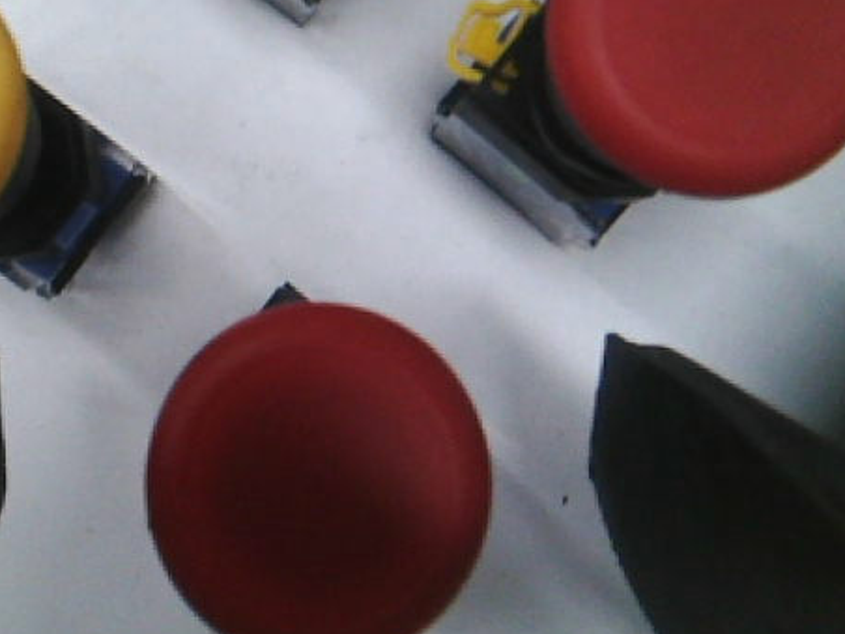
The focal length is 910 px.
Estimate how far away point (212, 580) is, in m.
0.099
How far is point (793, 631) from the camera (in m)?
0.073
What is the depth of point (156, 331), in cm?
17.6
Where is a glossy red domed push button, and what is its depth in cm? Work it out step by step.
Pixel: (318, 474)
Opposite edges: (165, 560), (471, 407)
Size in the image = sqrt((471 - 165)**2 + (560 - 407)**2) = 342 px
Actual size ~ 3.7 cm
Distance = focal length * actual size / size in the image = 910 * 3.7 / 342 = 9.8 cm
